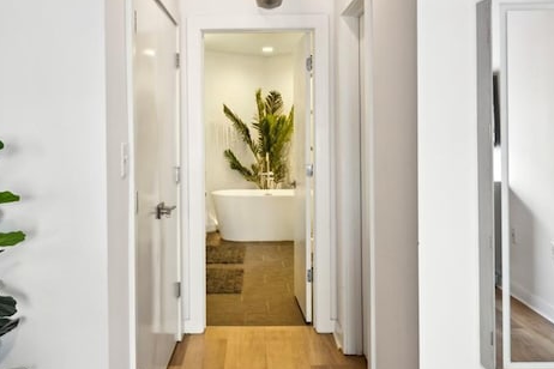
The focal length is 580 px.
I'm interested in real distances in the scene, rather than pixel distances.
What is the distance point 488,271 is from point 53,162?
4.02 feet

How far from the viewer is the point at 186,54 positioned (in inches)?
135

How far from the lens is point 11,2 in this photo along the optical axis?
169 centimetres

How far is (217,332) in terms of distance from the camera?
11.7ft

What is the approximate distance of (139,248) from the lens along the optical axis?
2.25 m

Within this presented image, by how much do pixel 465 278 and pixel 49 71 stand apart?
4.19 ft

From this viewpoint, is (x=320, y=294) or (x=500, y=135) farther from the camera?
(x=320, y=294)

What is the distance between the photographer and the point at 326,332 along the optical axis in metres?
3.55

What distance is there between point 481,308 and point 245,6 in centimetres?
260

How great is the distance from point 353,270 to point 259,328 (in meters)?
0.79

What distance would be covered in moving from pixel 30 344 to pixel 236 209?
5244 mm

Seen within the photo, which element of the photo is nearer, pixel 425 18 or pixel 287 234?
pixel 425 18

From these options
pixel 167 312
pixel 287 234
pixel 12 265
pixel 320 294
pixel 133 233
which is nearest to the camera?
pixel 12 265

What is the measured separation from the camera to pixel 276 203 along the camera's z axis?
6.94 m

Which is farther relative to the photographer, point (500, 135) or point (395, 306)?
point (395, 306)

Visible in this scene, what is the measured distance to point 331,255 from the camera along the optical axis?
3.50 metres

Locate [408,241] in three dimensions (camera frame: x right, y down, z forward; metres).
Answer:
(0.35, 0.15, 1.58)

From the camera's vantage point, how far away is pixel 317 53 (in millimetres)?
3448

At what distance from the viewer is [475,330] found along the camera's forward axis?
4.31 ft

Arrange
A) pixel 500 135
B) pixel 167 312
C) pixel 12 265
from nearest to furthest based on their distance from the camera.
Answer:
pixel 500 135
pixel 12 265
pixel 167 312

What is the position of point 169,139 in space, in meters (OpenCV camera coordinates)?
(-0.58, -0.24, 3.09)

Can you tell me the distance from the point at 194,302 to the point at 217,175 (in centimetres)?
422

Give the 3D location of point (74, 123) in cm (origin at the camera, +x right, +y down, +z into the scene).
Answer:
(-60, -18, 170)
